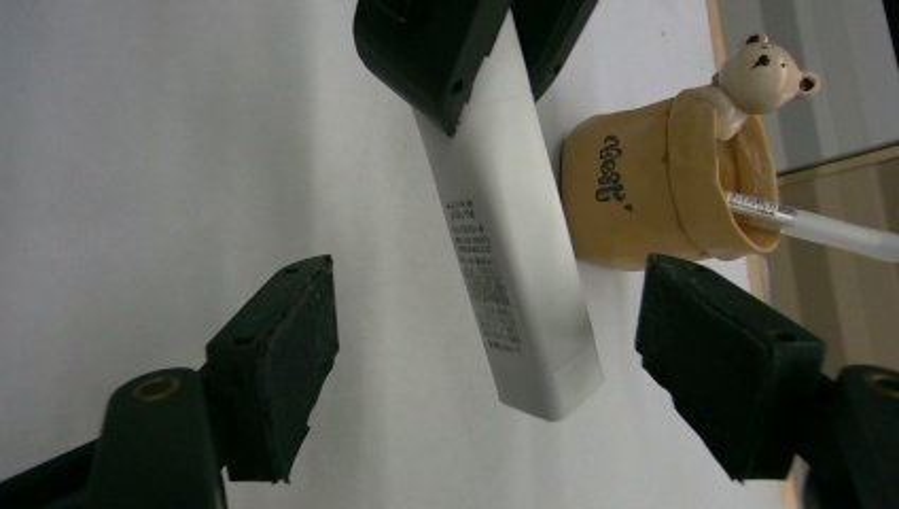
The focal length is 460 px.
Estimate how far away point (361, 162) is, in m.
0.168
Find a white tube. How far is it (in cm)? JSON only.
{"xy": [490, 170], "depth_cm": 8.7}
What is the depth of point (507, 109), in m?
0.086
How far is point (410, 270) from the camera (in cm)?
17.3
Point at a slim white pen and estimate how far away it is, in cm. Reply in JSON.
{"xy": [798, 223], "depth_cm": 19.7}
